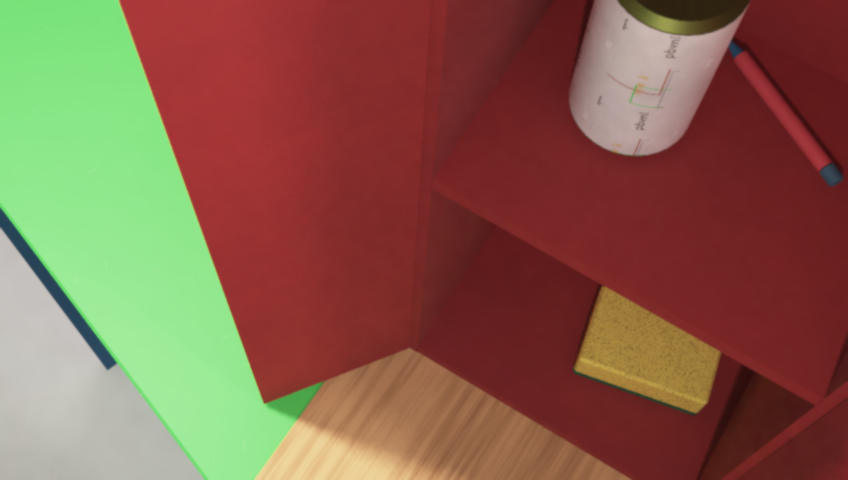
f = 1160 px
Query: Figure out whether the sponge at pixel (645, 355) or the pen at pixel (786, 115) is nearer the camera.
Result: The pen
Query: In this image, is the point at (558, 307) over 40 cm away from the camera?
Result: Yes
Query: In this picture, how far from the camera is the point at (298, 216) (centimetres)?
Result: 58.9 cm
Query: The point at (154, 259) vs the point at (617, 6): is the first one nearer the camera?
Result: No
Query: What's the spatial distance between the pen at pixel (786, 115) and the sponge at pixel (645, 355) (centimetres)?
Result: 26.2 cm
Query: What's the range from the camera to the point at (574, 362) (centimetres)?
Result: 86.0 cm
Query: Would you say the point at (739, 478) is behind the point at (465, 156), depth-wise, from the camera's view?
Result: Yes
